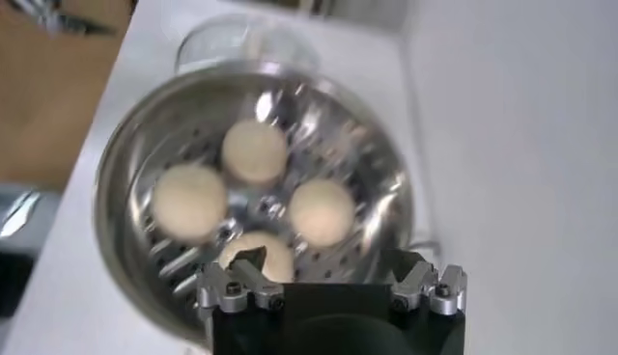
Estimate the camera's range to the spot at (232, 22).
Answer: 26.6 inches.
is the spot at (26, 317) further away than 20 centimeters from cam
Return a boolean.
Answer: True
